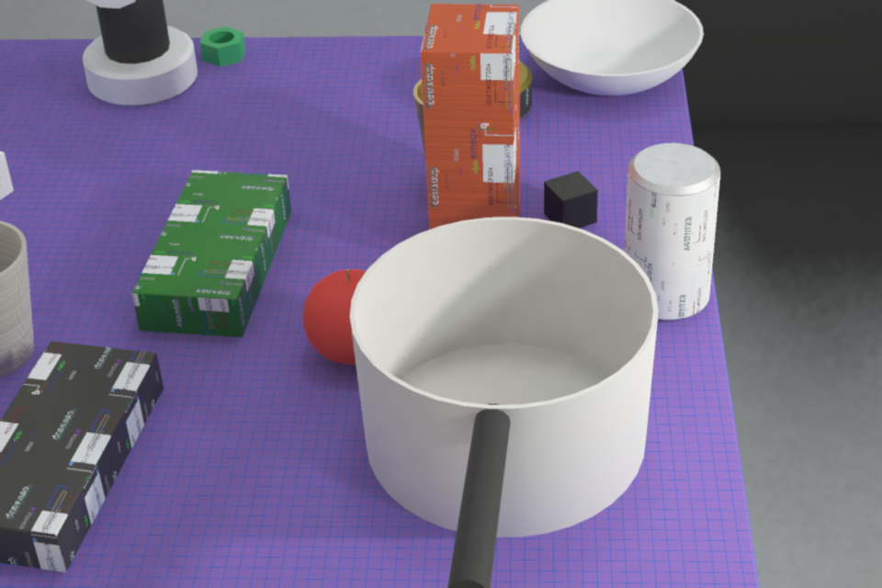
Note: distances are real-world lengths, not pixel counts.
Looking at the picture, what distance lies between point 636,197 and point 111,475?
41.7cm

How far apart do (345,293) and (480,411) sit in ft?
0.689

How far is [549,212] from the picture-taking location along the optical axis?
1.281m

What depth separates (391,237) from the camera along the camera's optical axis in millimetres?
1274

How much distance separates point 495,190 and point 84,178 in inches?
15.43

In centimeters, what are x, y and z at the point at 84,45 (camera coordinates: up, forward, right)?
(24.8, 155.2, -35.5)

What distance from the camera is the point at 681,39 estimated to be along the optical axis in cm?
146.4

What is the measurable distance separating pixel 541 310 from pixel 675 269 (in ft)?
0.341

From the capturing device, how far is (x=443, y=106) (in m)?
1.152

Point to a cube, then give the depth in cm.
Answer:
[571,200], 125.3 cm

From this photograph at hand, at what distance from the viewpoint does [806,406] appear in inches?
92.03

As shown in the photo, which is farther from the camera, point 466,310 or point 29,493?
point 466,310

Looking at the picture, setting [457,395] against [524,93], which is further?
[524,93]

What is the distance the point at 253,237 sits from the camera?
1.216 meters

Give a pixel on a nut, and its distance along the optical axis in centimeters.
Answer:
(222, 46), 149.7 centimeters

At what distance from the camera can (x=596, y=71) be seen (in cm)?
146.7

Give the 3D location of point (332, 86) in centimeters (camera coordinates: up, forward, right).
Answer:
(19.6, 147.0, -10.3)

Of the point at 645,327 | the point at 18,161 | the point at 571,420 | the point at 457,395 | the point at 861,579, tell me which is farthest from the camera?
the point at 861,579

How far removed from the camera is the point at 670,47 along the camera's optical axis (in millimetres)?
1472
